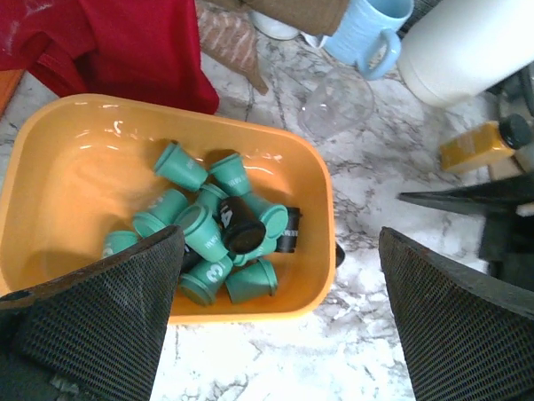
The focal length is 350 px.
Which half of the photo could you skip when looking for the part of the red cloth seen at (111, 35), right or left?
right
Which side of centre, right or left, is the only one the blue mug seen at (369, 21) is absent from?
left
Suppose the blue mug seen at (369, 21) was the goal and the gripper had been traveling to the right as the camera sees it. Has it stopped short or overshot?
stopped short
